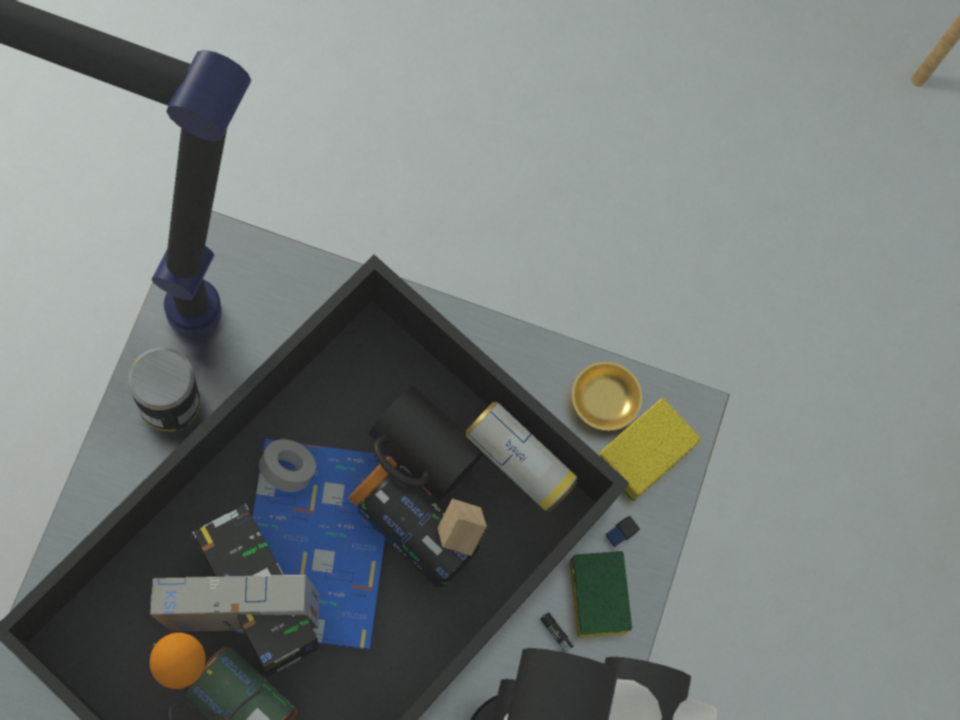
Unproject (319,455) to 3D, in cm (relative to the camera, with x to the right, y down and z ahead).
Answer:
(-19.1, 11.4, 193.6)

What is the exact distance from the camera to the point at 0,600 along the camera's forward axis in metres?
2.683

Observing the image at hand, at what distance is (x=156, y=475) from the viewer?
5.924 feet

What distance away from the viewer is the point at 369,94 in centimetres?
300.6

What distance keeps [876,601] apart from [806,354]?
1.495ft

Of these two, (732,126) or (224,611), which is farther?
(732,126)

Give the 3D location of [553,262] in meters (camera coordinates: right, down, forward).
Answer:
(0.133, -0.177, 2.943)

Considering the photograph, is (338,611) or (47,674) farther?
(338,611)

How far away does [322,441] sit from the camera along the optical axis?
1954 mm

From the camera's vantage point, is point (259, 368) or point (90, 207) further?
point (90, 207)

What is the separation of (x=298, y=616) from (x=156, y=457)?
0.286m

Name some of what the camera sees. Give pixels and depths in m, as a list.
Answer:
- sponge (600, 594): 1.899 m
- plug (622, 531): 1.942 m

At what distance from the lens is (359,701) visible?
1.869 m

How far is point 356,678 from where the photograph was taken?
73.88 inches

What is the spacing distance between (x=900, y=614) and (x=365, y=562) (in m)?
1.270

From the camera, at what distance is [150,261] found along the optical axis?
287.5 centimetres

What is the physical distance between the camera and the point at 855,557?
111.60 inches

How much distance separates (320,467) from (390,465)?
0.125m
